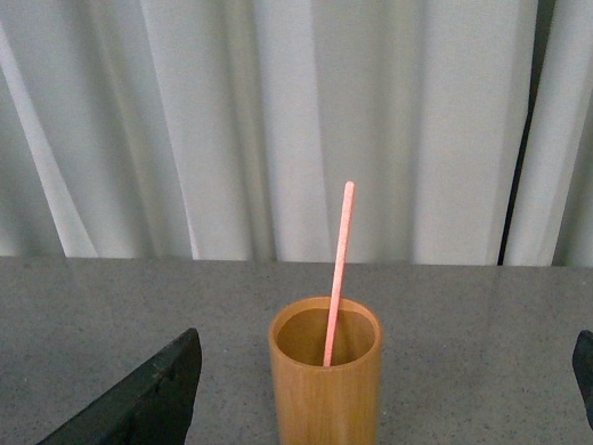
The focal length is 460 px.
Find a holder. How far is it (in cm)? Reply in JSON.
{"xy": [326, 399], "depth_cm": 30.5}
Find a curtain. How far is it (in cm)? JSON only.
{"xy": [319, 98], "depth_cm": 52.2}
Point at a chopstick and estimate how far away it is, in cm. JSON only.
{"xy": [339, 270], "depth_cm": 35.0}
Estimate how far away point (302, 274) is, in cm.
63.1
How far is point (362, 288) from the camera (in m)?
0.60
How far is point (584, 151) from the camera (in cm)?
58.2
